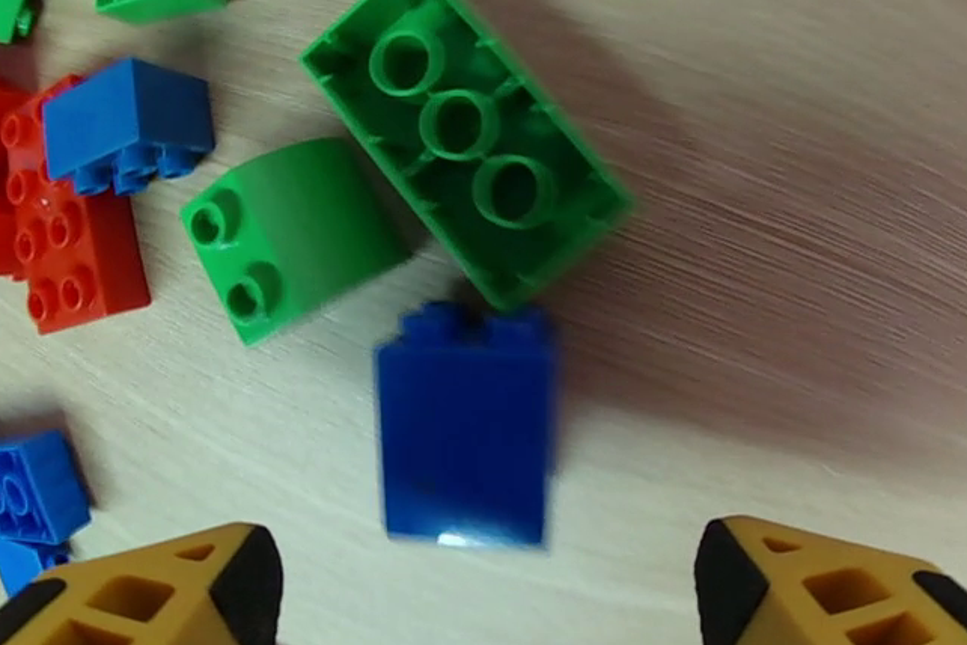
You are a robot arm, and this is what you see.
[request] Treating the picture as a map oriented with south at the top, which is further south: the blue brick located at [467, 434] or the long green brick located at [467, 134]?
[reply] The long green brick.
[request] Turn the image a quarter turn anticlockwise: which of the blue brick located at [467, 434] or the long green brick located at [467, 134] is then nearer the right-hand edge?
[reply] The blue brick.
